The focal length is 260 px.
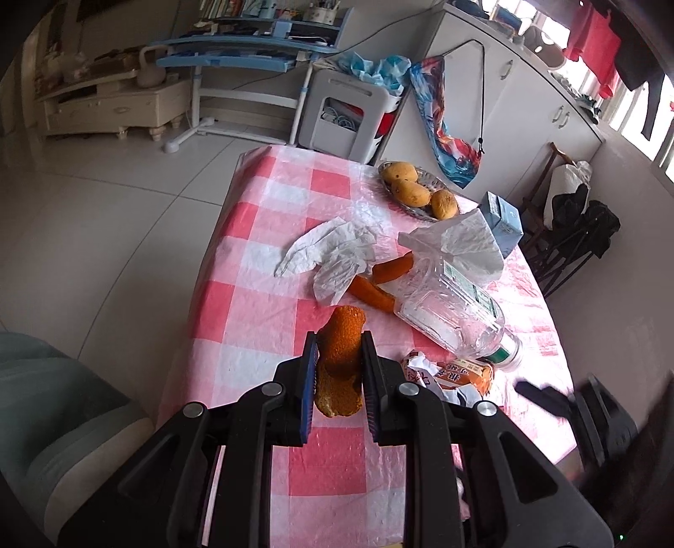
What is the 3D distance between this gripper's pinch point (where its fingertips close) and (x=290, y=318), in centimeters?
9.0

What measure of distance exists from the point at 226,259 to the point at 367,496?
0.231 meters

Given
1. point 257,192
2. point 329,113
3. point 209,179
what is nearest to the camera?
point 257,192

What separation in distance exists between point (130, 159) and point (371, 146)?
118.7 cm

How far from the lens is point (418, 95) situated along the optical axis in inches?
34.92

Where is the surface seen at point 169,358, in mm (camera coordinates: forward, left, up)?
(515, 403, -204)

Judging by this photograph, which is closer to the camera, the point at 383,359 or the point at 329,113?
the point at 383,359

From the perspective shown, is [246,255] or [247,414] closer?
[247,414]

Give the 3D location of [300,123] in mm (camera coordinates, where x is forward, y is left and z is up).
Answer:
(1124, 168, 743)

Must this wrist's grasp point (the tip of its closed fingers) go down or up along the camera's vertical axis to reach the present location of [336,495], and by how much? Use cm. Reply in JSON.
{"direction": "down", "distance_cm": 12.0}

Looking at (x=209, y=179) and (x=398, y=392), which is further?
(x=209, y=179)

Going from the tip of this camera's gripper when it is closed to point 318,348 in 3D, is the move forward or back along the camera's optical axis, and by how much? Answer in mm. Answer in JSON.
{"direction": "back", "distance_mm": 20}

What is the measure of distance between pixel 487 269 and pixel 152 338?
701mm

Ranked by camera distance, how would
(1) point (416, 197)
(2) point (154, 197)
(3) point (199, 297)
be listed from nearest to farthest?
(3) point (199, 297)
(1) point (416, 197)
(2) point (154, 197)

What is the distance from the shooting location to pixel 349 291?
9.59 inches

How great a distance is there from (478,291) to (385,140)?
113.3 centimetres

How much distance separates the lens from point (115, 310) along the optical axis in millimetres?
523

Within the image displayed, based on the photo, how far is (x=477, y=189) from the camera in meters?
1.240

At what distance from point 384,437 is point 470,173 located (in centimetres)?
136.4

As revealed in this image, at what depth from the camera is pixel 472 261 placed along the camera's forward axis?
0.697 ft

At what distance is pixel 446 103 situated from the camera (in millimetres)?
903

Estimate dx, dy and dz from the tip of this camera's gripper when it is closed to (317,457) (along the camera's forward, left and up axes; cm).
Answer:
(1.8, 1.2, -9.3)

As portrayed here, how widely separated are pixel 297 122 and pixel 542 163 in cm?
136.4

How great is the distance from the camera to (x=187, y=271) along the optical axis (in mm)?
671

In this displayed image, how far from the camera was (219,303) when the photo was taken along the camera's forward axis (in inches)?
7.78

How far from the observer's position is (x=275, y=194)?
300 millimetres

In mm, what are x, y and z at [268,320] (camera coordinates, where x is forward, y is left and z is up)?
(204, 54, -38)
